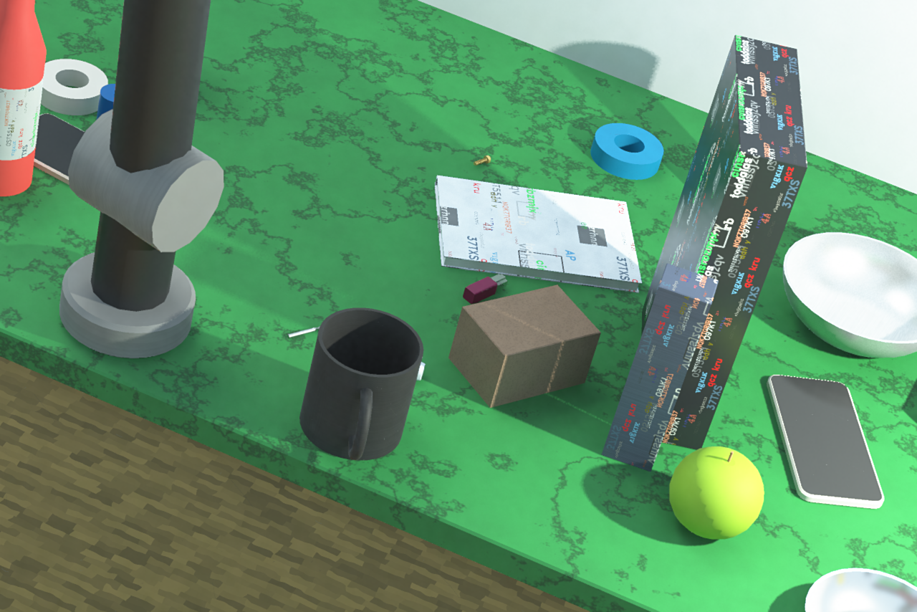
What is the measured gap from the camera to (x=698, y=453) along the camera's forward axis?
178.7 cm

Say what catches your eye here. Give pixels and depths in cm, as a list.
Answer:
- phone (824, 442): 192.2 cm
- bowl (854, 293): 211.6 cm

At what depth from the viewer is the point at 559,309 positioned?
1905mm

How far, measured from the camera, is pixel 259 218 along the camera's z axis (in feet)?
6.618

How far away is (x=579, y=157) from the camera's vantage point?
2.212 metres

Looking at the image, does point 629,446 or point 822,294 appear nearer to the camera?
point 629,446

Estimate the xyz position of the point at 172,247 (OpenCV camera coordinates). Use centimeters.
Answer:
(-23.2, -4.7, 177.3)

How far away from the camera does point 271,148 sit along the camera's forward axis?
2.109 meters

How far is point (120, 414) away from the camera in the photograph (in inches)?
112.84

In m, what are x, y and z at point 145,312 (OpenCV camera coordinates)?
(-0.261, 0.006, 1.822)

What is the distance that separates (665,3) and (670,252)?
437mm

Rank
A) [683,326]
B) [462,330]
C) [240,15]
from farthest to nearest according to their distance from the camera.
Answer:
1. [240,15]
2. [462,330]
3. [683,326]

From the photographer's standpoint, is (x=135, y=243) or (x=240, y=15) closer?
(x=135, y=243)

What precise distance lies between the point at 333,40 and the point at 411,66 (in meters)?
0.087

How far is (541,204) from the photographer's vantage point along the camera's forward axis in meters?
2.111

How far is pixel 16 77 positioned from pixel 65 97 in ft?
0.604

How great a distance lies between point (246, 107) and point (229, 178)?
0.123 meters

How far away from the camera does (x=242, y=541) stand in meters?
2.732
